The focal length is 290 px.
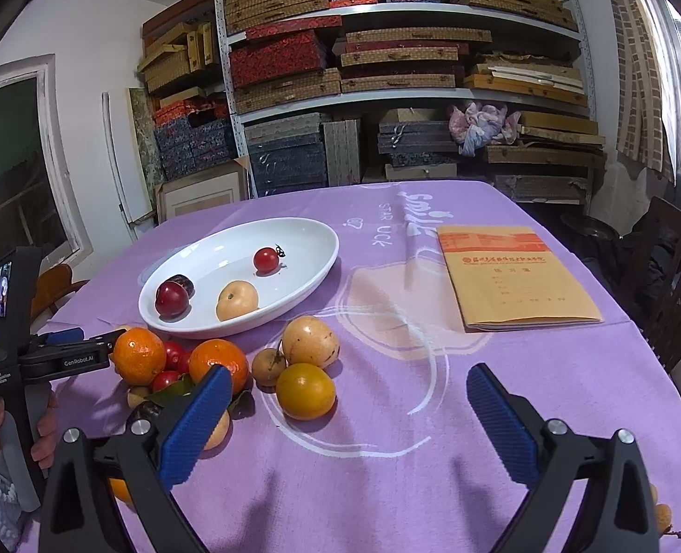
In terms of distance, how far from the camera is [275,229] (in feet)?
1.38

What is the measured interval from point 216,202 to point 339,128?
73.7 cm

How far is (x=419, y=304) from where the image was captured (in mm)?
262

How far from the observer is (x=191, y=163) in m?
1.44

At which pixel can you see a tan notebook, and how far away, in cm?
(515, 278), 26.3 cm

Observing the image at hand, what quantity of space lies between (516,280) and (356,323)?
0.576 ft

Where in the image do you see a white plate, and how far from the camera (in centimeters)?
(306, 237), 38.7 centimeters

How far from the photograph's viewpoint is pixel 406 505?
0.375 feet

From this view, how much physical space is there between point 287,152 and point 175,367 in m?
1.33

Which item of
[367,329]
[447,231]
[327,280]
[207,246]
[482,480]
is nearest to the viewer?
[482,480]

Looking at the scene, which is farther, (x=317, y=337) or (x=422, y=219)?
(x=422, y=219)

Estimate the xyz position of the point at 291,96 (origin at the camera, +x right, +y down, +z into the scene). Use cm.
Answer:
(-23.7, -85.6, 114.7)

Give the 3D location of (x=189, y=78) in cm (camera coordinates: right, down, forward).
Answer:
(-90.8, -118.9, 121.6)

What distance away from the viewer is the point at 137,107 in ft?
3.79

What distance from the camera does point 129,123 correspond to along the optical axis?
1135 millimetres

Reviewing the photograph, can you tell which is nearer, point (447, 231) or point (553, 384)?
point (553, 384)

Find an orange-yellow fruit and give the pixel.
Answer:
[306,390]

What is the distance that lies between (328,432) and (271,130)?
1442mm

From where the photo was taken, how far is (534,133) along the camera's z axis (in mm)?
960

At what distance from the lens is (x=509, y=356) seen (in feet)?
0.62
